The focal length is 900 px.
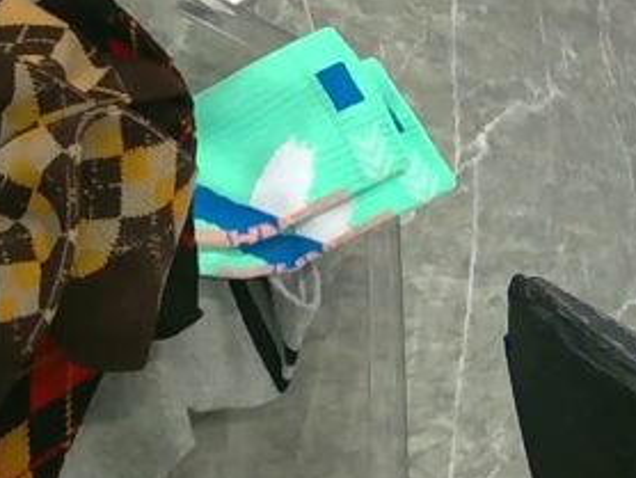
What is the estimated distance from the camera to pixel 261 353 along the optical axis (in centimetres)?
45.8

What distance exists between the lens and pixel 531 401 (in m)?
0.137

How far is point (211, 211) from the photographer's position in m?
0.417

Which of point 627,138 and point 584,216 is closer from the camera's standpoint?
point 584,216

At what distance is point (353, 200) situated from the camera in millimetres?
444

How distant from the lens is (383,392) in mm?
532

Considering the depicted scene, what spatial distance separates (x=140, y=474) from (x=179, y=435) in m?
0.023

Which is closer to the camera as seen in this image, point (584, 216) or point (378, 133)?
point (378, 133)

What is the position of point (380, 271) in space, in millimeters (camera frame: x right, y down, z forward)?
(39, 19, 567)

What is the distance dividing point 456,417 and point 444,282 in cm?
9.0

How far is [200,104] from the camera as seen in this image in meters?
0.438

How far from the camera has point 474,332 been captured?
1.983ft

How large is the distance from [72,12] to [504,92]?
43.2cm

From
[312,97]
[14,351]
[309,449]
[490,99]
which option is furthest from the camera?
[490,99]

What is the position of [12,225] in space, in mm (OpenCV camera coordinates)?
(-114, -5, 329)

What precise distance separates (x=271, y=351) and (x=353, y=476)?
9.5cm

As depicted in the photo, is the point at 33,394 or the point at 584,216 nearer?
the point at 33,394

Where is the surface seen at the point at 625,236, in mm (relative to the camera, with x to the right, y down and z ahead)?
(262, -3, 774)

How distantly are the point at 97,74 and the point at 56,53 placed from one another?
1.29 inches

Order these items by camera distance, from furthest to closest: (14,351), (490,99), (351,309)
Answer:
(490,99) > (351,309) > (14,351)

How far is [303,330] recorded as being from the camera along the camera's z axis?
1.410 feet

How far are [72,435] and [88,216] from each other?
94 mm

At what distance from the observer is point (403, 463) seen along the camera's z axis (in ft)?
1.717
